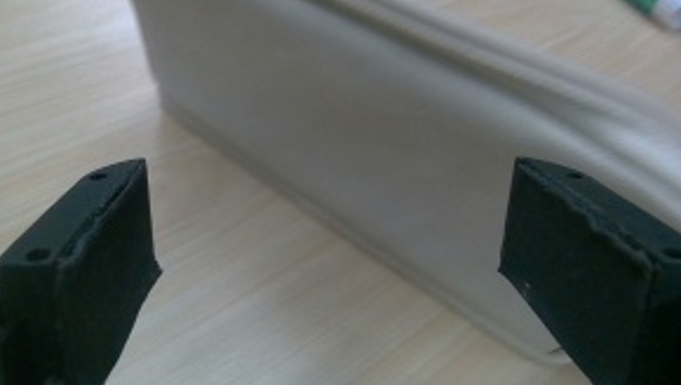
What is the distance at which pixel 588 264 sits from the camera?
8.1cm

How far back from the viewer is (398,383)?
0.184 metres

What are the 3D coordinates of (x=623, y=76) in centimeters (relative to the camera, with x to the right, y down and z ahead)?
(16.3, -6.8, 31.2)

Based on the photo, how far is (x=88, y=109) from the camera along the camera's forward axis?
236 millimetres

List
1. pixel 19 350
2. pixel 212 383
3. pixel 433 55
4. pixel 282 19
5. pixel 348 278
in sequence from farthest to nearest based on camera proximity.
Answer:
pixel 348 278
pixel 212 383
pixel 282 19
pixel 433 55
pixel 19 350

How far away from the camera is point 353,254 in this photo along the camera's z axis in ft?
0.697

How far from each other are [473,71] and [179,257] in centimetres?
13.6

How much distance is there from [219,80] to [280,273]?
7.9 centimetres

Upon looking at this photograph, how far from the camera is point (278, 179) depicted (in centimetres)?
22.0

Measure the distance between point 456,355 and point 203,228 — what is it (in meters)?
0.108

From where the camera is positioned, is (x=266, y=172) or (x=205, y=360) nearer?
(x=205, y=360)

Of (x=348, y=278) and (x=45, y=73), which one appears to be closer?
(x=348, y=278)

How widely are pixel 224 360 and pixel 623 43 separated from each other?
1.007ft

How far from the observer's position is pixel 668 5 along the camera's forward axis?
1.115ft

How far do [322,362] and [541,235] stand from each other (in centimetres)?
11.3

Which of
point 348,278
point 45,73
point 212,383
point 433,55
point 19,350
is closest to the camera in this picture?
point 19,350

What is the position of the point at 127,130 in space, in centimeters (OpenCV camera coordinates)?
(-10.1, -3.0, 23.2)

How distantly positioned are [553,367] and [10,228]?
213mm

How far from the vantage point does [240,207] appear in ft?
0.712

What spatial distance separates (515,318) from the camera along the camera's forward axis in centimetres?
18.8

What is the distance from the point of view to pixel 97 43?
0.871ft

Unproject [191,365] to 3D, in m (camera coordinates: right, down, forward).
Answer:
(-0.052, 0.060, 0.176)

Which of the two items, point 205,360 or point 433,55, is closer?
point 433,55
